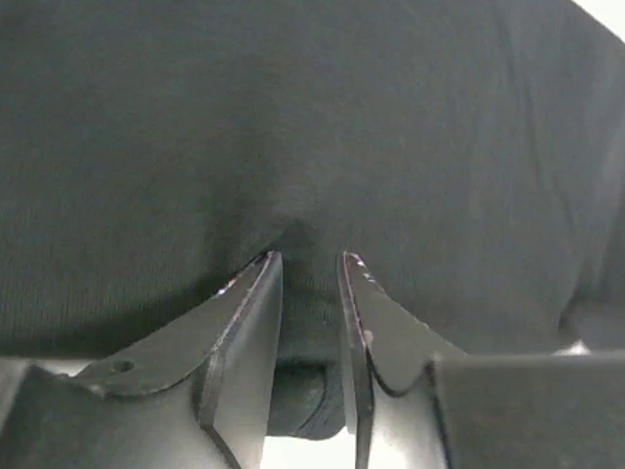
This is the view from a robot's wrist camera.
The photo places point (4, 56) at a depth of 4 inches.
As for point (77, 105) and point (456, 151), the farther away is point (456, 151).
A string stretched from point (456, 151) to point (602, 283) would measure 6 inches.
The camera is separated from point (602, 283) by 11 inches.
The distance of point (77, 105) from point (567, 233) is about 9 inches.
A string stretched from point (492, 421) to point (189, 134) would measure 4 inches.
The camera sees point (567, 233) at a depth of 10 inches.
Seen from the camera, of point (189, 134) and point (492, 421) the further one is point (189, 134).
